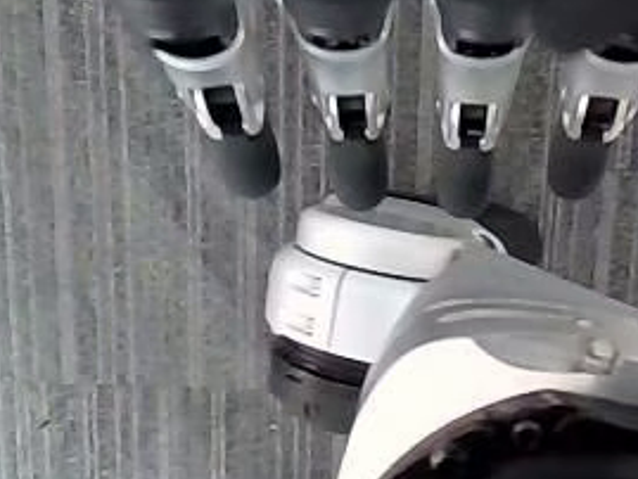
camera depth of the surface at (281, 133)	68 cm
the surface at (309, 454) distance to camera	69 cm
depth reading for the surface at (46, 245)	71 cm
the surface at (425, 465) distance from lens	10 cm
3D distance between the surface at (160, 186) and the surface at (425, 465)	61 cm
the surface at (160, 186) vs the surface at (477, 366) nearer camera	The surface at (477, 366)
